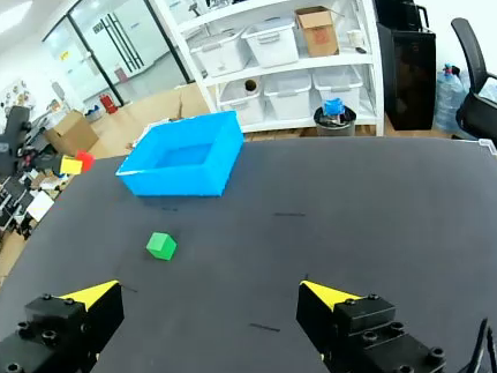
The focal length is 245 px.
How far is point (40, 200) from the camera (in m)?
2.18
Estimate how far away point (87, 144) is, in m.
3.18
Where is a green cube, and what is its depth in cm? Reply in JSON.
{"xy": [161, 244], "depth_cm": 35.4}
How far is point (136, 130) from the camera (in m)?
2.85
